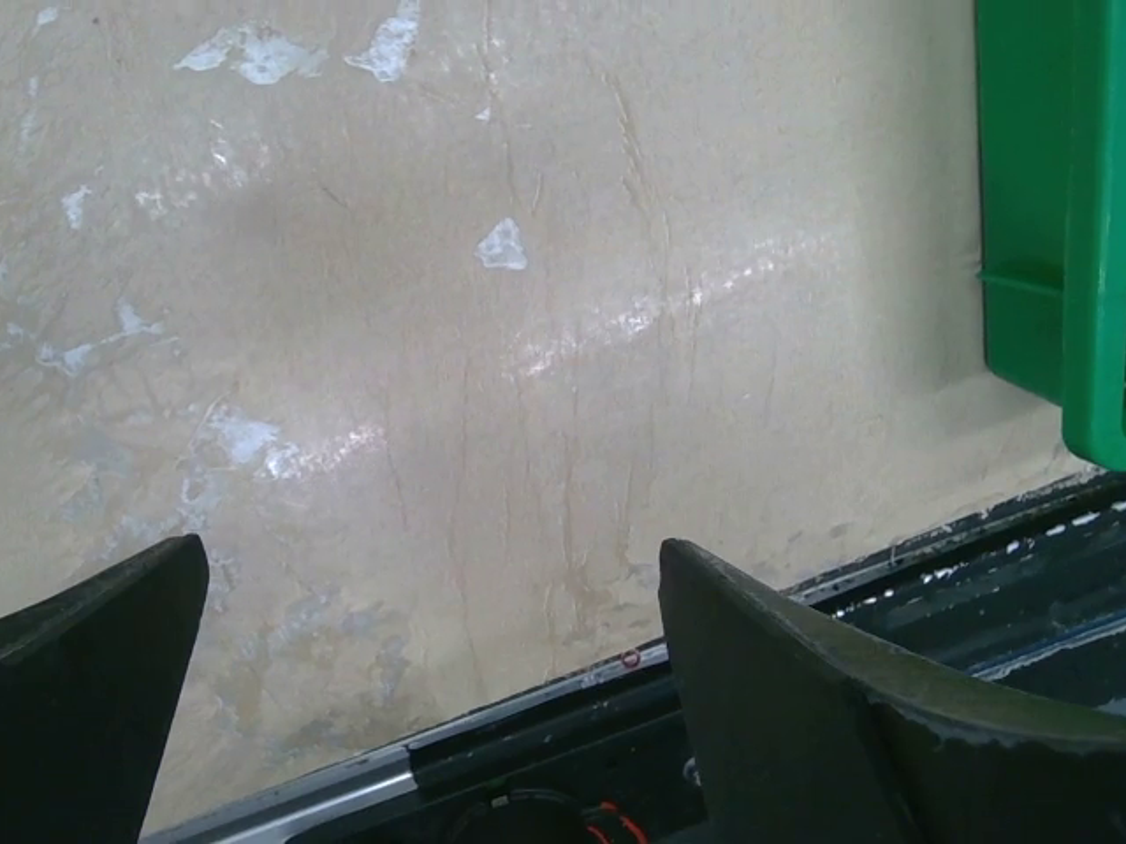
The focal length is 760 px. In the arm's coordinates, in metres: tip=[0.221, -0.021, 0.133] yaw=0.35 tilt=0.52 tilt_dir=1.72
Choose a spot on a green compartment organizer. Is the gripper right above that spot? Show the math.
Green compartment organizer: pixel (1061, 44)
Spot straight below the gripper: (402, 380)
Gap right in the image ≈ 0.189 m
Gap up in the image ≈ 0.107 m
Image right, in the arm's axes = (cos(yaw), sin(yaw)) = (cos(0.35), sin(0.35)) = (0.939, 0.343)
Image up, in the arm's axes = (-sin(yaw), cos(yaw)) = (-0.343, 0.939)
Move = gap right × image right + gap up × image up = 0.189 × (0.939, 0.343) + 0.107 × (-0.343, 0.939) = (0.141, 0.165) m
Target = tip + move = (0.221, -0.021) + (0.141, 0.165) = (0.362, 0.144) m
Distance to move = √(0.141² + 0.165²) = 0.217 m
Lined up (within 0.02 m)? 0.217 ≥ 0.02, so no
